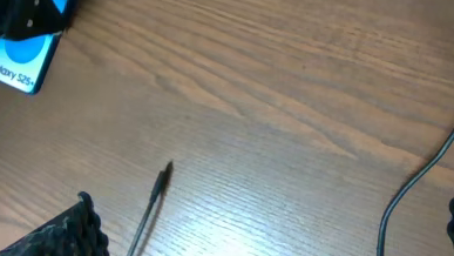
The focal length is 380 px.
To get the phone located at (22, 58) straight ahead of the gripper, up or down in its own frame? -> down
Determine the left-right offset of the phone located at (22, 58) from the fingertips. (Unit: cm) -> left by 26.6
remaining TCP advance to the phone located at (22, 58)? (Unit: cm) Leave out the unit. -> 31.4
